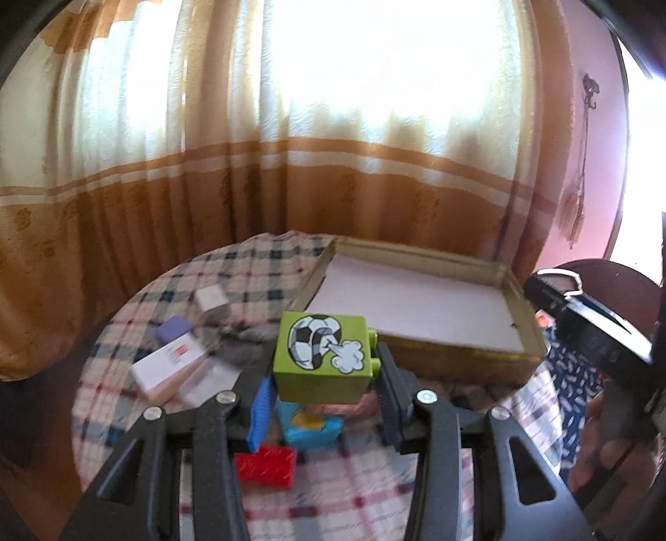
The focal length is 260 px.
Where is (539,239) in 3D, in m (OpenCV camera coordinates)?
(0.473, -0.101, 0.411)

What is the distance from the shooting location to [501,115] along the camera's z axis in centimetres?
36.0

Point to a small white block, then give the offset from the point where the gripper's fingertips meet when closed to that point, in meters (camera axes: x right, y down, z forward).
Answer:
[212, 297], offset (-0.144, -0.018, 0.171)

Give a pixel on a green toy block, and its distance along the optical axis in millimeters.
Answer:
(323, 358), 93 millimeters

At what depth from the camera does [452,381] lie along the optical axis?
0.748 ft

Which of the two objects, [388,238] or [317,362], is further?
[388,238]

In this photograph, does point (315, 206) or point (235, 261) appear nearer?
point (235, 261)

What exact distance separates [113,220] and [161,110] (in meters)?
0.498

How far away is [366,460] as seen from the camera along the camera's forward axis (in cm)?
16.7

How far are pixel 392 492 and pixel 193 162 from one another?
2.383 feet

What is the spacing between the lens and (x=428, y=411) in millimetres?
67

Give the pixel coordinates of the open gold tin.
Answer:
(458,358)

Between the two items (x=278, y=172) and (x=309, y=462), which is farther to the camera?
(x=278, y=172)

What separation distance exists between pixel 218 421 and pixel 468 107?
680mm

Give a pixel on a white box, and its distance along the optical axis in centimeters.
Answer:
(166, 365), 19.9 centimeters

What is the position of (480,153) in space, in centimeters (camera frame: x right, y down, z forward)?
(36.8, -31.2, 46.3)

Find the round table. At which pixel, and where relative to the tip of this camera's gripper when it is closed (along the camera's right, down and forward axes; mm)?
[250, 270], offset (-118, -57, 257)

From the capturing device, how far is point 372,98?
0.407m

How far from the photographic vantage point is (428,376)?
9.17 inches

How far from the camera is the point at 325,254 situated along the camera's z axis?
0.370 metres

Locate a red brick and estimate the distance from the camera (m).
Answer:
(266,466), 0.143 m

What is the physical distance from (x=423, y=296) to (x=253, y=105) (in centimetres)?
55.2

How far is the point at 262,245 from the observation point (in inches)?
17.67
